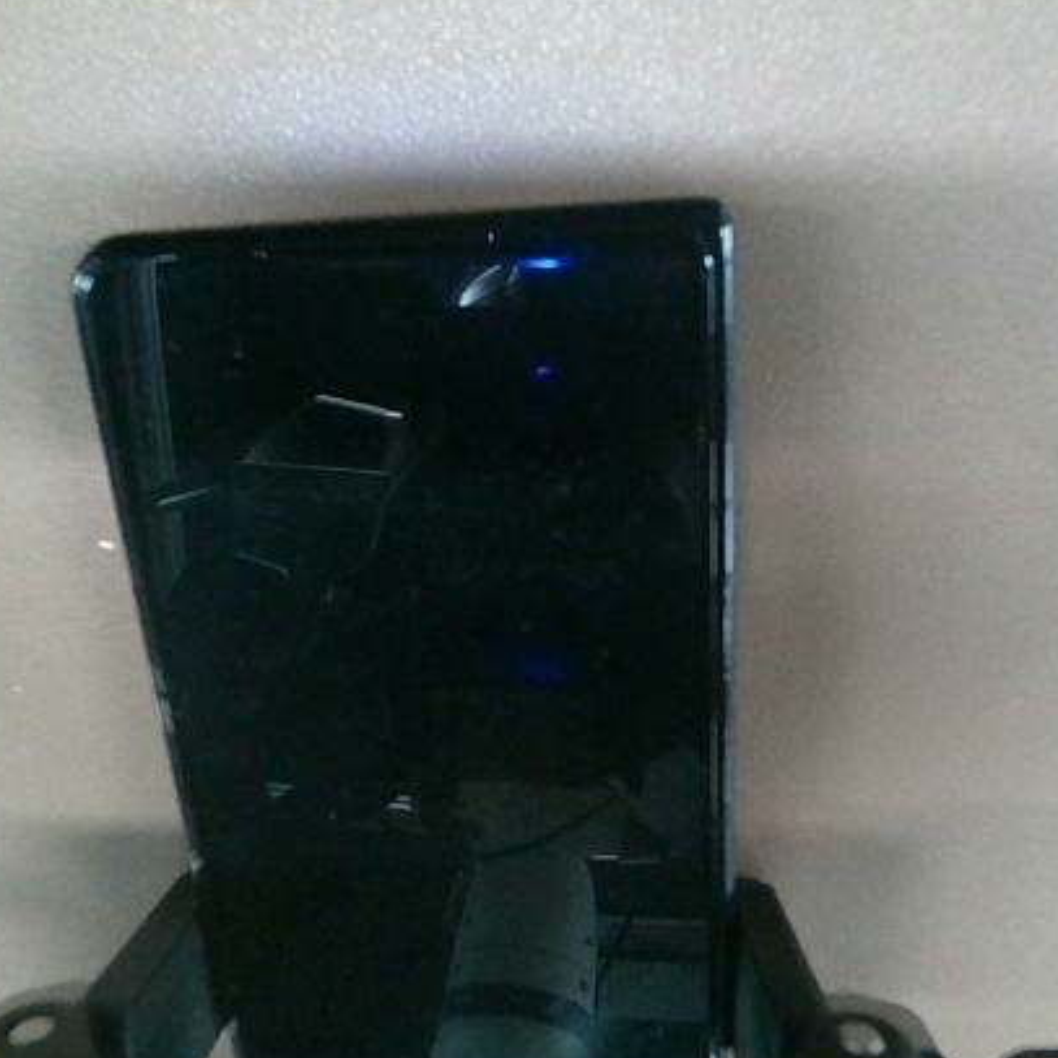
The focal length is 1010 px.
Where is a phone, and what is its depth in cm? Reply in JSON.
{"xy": [422, 451], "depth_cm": 10.8}
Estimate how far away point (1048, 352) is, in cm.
11.7
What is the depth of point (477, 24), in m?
0.105
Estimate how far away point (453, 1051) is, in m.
0.137
